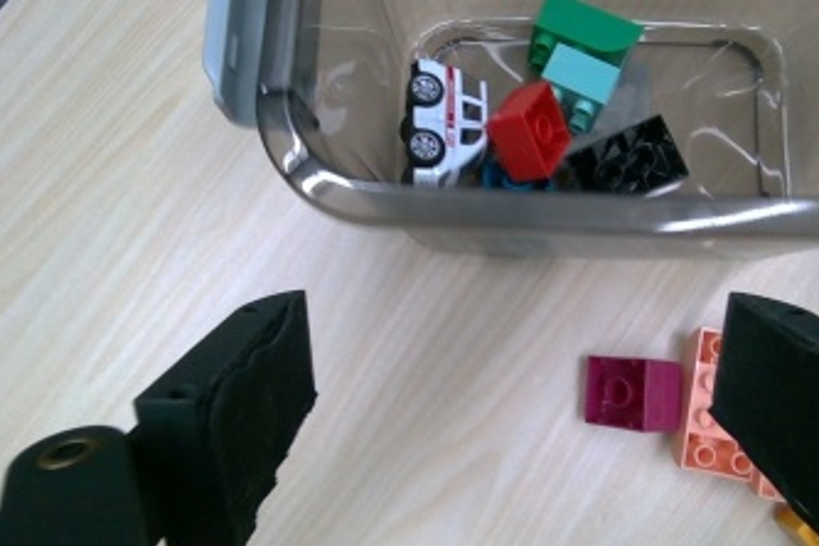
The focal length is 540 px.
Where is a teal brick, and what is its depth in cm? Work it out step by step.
Pixel: (579, 75)
Edges: (541, 73), (605, 105)
Size in pixels = √((605 - 541)² + (105 - 73)²) = 72 px
True size ≈ 3.2 cm
Distance = focal length × true size / size in pixels = 540 × 3.2 / 72 = 24.0 cm
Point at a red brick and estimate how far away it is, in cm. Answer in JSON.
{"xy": [532, 129], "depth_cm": 23.1}
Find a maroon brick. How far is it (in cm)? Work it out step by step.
Pixel: (628, 392)
Edges: (586, 391), (680, 397)
Size in pixels = √((680 - 586)² + (397 - 391)²) = 94 px
True size ≈ 4.2 cm
Distance = focal length × true size / size in pixels = 540 × 4.2 / 94 = 24.1 cm
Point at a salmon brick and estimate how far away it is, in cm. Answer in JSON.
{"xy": [699, 426], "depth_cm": 23.8}
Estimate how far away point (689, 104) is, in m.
0.275
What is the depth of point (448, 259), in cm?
27.0
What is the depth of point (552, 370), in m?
0.261
